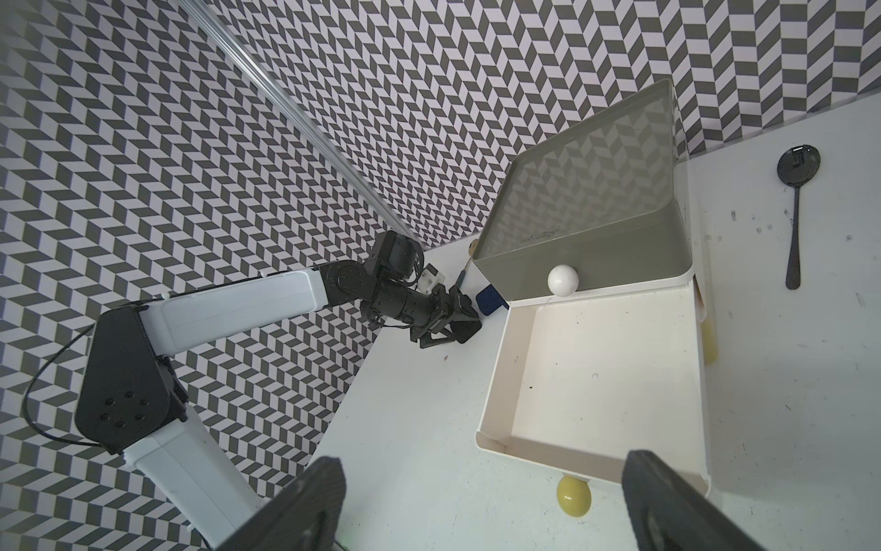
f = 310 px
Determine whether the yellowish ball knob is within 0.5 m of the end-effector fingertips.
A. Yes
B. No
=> A. Yes
